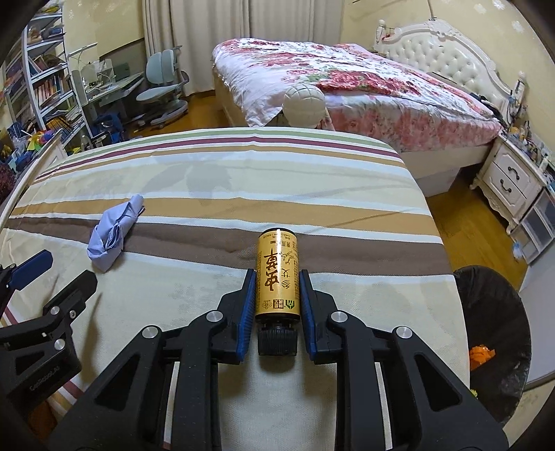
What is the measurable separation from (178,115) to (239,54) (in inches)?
50.53

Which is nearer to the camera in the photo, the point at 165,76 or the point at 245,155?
the point at 245,155

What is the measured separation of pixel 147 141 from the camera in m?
0.256

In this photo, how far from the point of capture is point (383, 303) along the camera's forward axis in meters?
0.115

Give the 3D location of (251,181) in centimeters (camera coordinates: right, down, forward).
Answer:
(-2.4, -3.7, 18.4)

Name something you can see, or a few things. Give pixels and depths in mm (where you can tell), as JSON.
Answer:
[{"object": "black-lined trash bin", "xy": [493, 333]}, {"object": "striped bedspread", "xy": [243, 180], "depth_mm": 185}, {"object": "black cap", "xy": [277, 340], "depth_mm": 88}]

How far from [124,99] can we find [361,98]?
8.656 ft

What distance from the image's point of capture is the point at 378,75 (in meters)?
0.538

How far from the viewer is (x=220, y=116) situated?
176.9 cm

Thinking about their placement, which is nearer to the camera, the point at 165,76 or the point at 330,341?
the point at 330,341

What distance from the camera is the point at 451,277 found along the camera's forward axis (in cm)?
12.4

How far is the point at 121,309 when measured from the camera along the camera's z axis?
0.106 meters

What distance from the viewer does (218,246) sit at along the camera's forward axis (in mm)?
141

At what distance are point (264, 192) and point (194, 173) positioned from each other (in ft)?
0.255

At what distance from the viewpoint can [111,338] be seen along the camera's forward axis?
0.092 metres

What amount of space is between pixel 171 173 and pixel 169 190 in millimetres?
29

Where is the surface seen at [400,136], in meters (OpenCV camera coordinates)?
(0.395, -0.282, 0.574)
